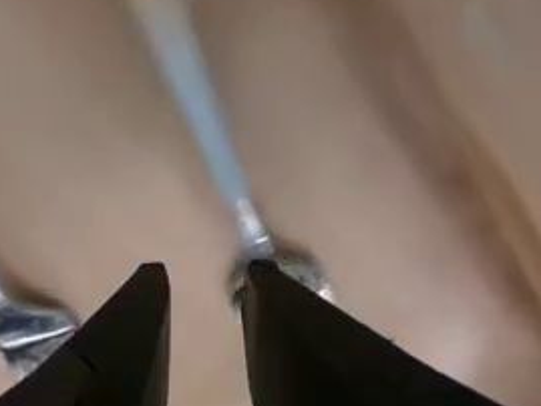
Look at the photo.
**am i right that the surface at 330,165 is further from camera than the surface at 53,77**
yes

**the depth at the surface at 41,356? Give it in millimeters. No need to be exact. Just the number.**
152

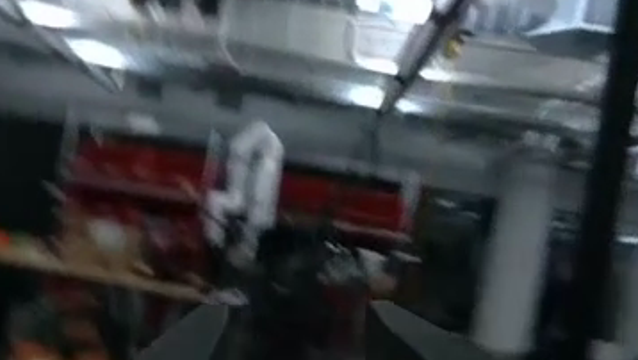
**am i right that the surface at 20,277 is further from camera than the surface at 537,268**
no

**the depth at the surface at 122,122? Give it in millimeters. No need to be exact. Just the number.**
4230

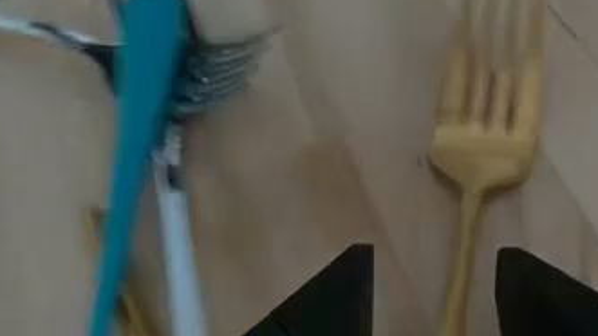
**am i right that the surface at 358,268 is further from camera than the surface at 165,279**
no

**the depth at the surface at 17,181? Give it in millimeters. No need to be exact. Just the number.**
180

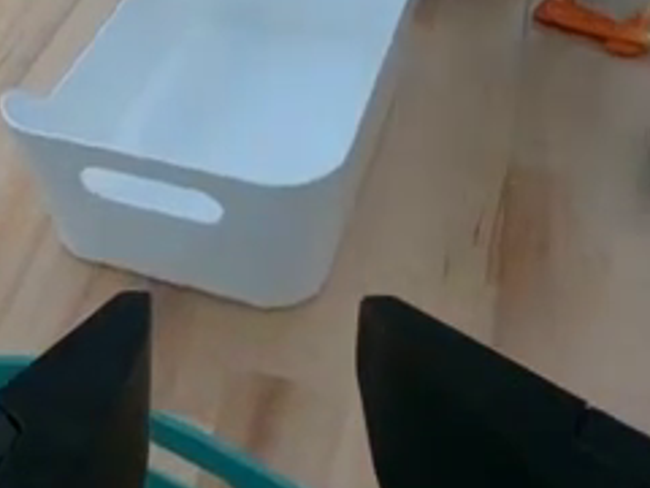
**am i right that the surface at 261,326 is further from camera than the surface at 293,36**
no

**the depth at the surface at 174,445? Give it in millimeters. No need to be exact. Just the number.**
239

